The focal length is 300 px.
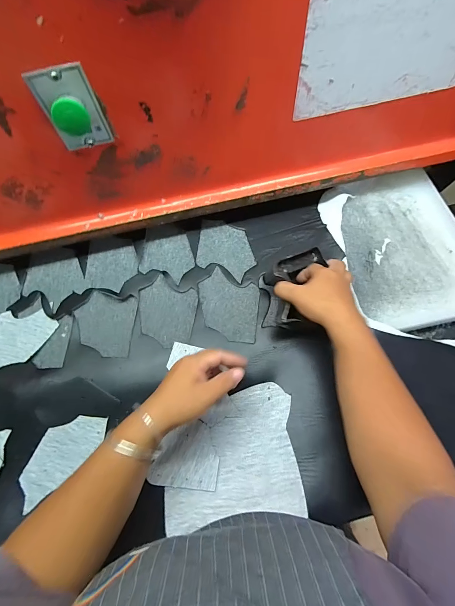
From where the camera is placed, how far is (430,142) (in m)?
0.508

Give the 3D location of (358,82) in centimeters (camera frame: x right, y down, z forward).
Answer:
(17.3, -29.1, 39.1)

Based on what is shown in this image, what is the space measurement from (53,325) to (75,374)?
101 mm

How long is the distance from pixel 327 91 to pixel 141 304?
0.416 metres

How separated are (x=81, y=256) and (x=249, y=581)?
1.744 ft

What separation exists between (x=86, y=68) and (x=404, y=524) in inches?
21.43

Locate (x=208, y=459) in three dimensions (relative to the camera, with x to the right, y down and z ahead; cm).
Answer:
(-2.8, 22.3, 41.9)

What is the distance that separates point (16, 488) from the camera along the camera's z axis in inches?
16.00

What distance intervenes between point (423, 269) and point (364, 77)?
313mm

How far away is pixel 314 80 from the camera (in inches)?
14.87

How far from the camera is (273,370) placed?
45.8cm

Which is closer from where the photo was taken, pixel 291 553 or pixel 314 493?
pixel 291 553

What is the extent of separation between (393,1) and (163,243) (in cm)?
43.8

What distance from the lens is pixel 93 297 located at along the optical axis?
520 millimetres

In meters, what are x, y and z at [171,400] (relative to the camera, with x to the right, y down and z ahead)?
(-0.063, 0.111, 0.334)

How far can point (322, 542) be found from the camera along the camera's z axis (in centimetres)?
22.8

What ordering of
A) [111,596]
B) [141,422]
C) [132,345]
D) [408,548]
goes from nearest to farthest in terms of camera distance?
[111,596] → [408,548] → [141,422] → [132,345]

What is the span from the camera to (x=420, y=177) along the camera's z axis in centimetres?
58.5

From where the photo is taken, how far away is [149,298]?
514 mm

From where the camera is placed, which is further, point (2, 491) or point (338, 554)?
point (2, 491)

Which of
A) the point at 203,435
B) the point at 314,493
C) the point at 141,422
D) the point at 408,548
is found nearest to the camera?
the point at 408,548

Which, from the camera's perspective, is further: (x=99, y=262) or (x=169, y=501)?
(x=99, y=262)

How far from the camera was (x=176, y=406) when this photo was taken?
1.088 feet
